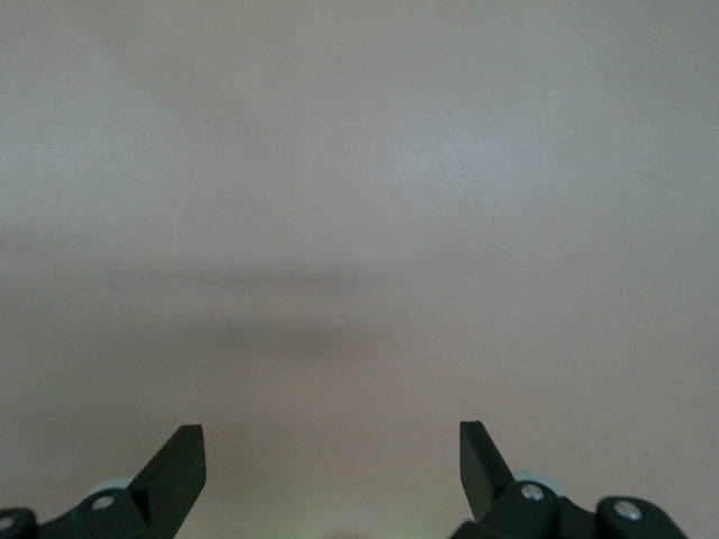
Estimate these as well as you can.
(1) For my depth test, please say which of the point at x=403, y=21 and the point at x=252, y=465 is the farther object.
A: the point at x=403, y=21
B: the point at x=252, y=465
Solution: B: the point at x=252, y=465
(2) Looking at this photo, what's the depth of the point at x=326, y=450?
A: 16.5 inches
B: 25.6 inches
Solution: B: 25.6 inches
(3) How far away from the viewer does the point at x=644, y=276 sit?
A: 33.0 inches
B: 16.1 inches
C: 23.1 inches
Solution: C: 23.1 inches
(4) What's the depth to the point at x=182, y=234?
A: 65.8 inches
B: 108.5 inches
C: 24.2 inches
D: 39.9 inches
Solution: C: 24.2 inches
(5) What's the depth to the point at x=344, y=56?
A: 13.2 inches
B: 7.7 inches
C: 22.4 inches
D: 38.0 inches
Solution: C: 22.4 inches
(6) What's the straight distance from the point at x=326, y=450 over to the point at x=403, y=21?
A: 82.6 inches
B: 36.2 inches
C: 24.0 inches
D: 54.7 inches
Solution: C: 24.0 inches
